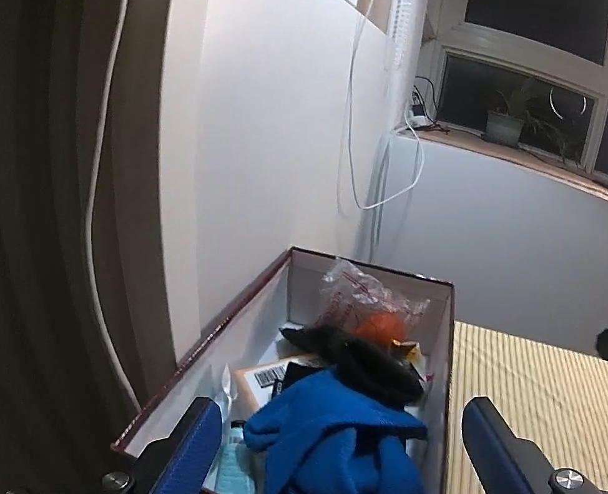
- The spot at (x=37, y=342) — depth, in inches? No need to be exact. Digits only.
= 10
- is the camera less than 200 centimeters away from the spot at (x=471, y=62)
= Yes
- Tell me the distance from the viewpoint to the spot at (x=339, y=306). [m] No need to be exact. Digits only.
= 0.38
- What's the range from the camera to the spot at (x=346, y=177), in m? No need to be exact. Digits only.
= 0.58
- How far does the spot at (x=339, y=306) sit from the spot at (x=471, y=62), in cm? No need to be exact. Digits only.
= 130
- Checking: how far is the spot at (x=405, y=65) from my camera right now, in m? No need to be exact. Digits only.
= 0.77
